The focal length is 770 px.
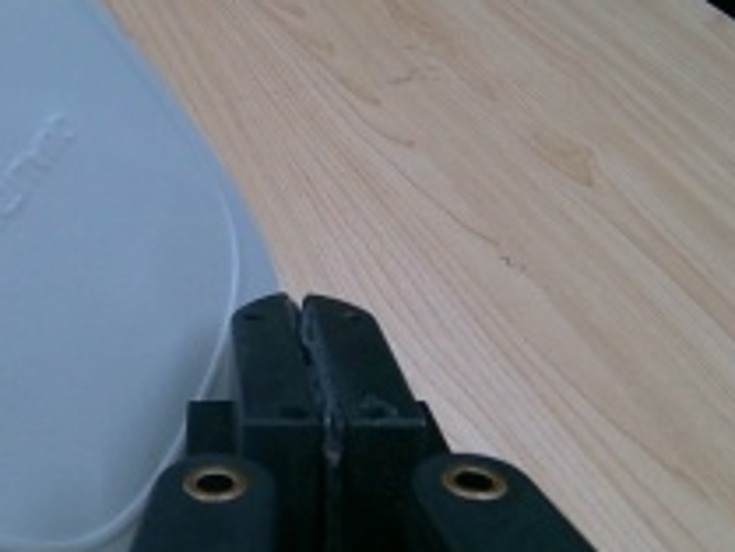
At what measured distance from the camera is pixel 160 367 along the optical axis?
122mm

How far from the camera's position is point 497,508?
0.068 meters

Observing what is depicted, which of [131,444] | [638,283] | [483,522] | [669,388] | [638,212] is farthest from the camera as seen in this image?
[638,212]

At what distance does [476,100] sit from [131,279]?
0.283 m

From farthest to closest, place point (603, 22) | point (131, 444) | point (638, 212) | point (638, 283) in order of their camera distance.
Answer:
point (603, 22)
point (638, 212)
point (638, 283)
point (131, 444)

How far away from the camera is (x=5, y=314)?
0.312ft

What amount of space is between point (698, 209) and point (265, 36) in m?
0.214

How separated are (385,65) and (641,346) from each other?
0.606 feet

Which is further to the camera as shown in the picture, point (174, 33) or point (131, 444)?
point (174, 33)

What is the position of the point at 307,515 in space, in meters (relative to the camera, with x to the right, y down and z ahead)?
(-0.006, 0.025, 0.079)

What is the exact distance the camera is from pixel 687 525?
0.794ft

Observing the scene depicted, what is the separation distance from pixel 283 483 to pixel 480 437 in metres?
0.178

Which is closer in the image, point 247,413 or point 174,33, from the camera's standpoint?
point 247,413

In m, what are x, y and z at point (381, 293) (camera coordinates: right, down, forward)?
(0.004, 0.007, 0.282)

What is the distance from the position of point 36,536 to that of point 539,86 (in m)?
0.361

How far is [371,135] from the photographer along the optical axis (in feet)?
1.139

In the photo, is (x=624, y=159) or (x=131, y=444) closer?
(x=131, y=444)

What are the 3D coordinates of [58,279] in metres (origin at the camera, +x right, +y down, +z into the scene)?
(-0.046, 0.000, 0.109)

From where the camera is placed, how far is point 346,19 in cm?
41.5

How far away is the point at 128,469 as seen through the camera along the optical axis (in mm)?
105

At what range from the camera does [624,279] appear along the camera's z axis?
0.313 metres

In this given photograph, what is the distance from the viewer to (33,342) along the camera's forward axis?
0.098 meters
